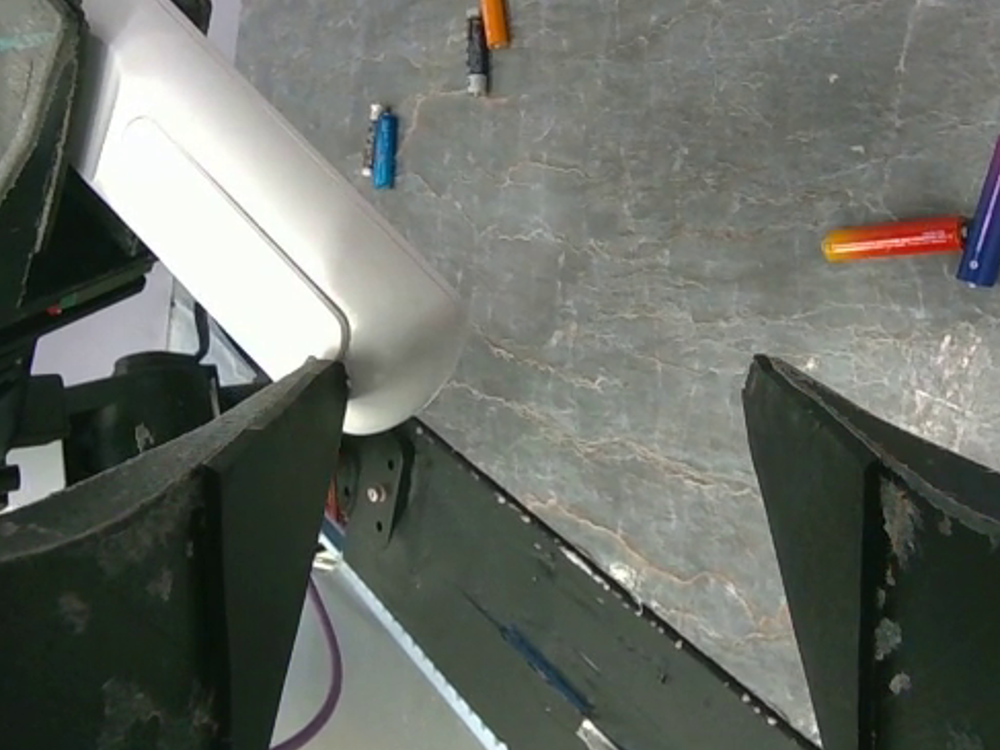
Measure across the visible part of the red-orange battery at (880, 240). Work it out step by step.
True span: about 4.2 cm
Opposite edges: (822, 245), (963, 233)
Apparent span = sqrt((963 - 822)^2 + (245 - 233)^2) = 142 px
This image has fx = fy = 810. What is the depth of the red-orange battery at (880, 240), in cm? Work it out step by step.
Depth = focal length * true span / apparent span = 810 * 4.2 / 142 = 24.0 cm
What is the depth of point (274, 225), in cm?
14.8
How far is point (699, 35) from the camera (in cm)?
30.7
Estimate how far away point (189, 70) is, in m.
0.151
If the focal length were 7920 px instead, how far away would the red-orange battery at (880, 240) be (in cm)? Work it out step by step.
Depth = focal length * true span / apparent span = 7920 * 4.2 / 142 = 234.3 cm
